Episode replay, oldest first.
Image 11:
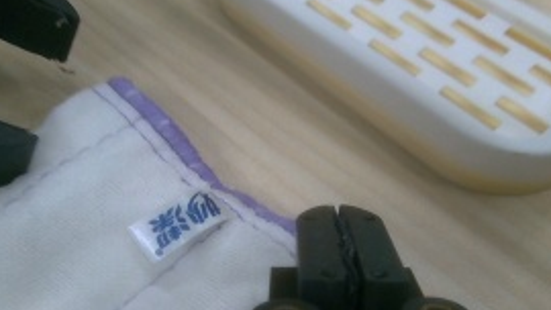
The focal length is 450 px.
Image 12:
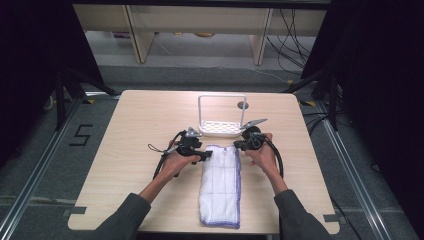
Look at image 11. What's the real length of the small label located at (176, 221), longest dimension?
2.2 centimeters or so.
